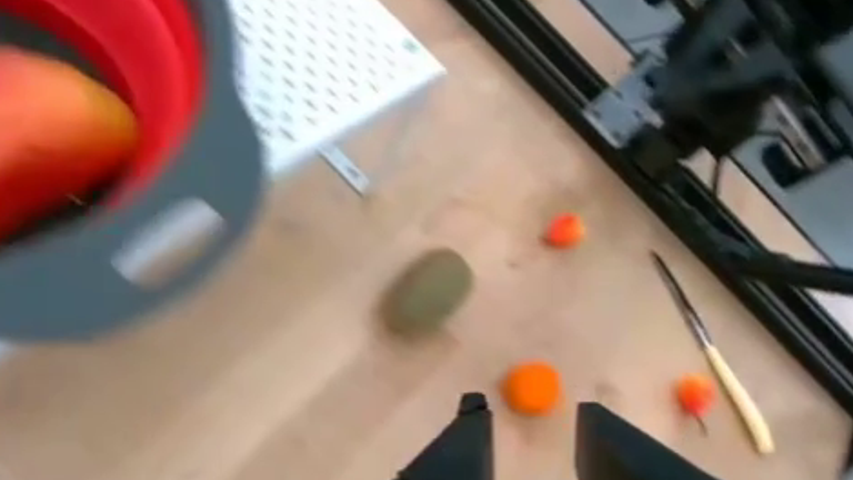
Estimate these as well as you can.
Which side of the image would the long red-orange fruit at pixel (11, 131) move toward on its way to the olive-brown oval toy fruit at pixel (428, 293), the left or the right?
Right
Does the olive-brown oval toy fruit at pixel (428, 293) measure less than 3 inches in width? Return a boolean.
True
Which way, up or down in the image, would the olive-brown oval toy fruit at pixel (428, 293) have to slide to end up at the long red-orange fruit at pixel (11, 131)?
Up
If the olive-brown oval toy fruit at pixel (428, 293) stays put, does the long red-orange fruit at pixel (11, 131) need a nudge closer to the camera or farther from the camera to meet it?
Farther
